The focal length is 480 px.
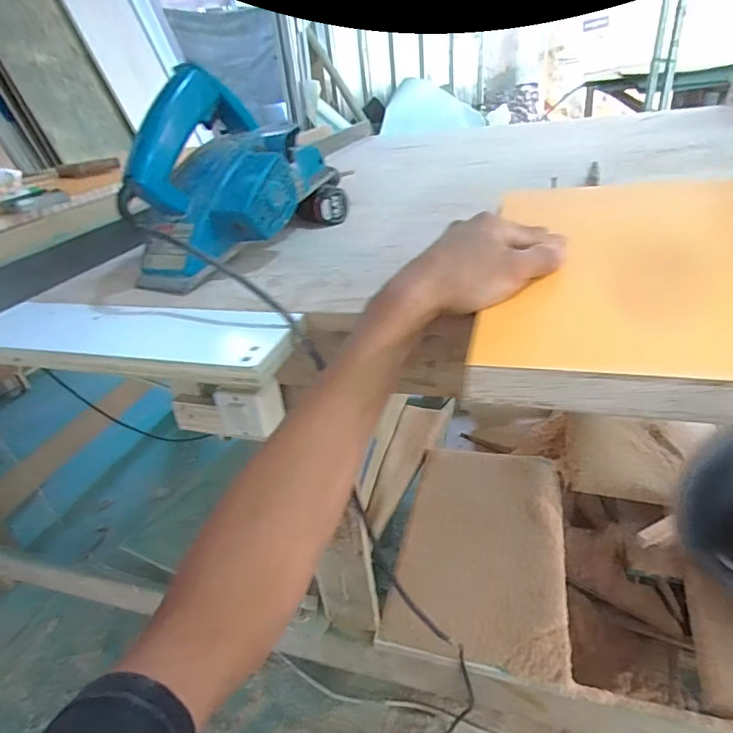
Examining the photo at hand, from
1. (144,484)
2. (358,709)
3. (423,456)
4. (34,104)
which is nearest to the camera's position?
(358,709)

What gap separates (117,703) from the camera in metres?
0.22

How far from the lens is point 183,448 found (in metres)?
1.60

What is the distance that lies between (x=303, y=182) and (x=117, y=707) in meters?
0.50

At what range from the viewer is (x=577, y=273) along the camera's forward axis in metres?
0.58

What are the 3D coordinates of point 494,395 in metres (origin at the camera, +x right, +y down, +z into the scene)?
(0.070, 0.016, 0.262)

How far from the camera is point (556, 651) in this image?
2.296 ft

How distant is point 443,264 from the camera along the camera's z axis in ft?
1.03

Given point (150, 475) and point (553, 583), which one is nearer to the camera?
point (553, 583)

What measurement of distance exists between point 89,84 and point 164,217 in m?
2.37

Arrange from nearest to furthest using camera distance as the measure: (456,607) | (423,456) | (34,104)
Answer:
(456,607) < (423,456) < (34,104)

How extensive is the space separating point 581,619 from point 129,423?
126.9cm

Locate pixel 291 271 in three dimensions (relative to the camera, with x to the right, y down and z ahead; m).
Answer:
(-0.075, -0.095, 0.478)

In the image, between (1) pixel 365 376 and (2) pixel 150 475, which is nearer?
(1) pixel 365 376

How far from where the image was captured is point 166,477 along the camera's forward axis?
1.51 meters

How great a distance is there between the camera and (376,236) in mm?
550

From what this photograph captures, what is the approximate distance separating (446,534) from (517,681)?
26.0cm

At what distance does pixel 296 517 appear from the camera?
0.29m

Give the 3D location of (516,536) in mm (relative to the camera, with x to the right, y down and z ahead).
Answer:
(273, 308, 866)

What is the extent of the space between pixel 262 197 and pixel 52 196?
1.562 feet

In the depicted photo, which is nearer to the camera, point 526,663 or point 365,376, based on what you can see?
point 365,376

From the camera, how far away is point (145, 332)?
0.46m

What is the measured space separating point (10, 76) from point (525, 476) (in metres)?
2.34
